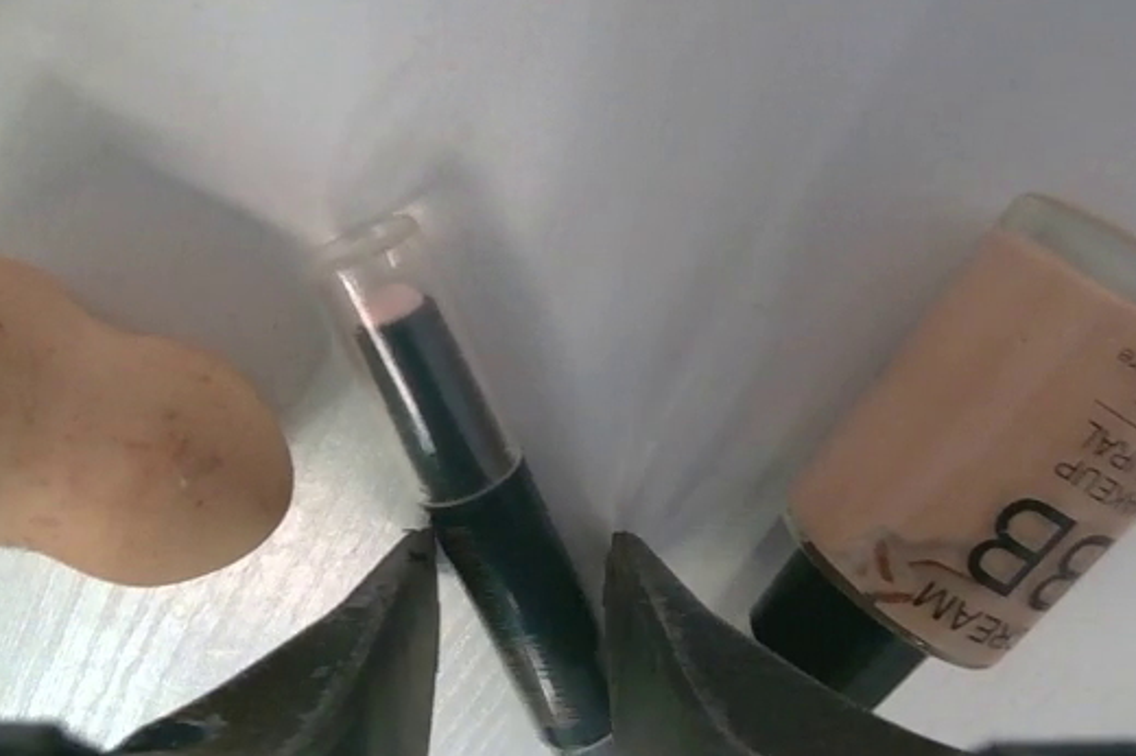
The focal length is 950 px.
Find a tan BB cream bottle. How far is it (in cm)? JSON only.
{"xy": [1030, 444], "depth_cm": 10.9}
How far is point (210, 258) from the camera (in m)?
0.13
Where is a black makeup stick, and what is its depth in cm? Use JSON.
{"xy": [483, 510], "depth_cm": 13.7}
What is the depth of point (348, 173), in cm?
12.6
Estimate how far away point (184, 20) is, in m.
0.12
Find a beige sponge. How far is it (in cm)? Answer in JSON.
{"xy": [44, 449], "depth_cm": 10.9}
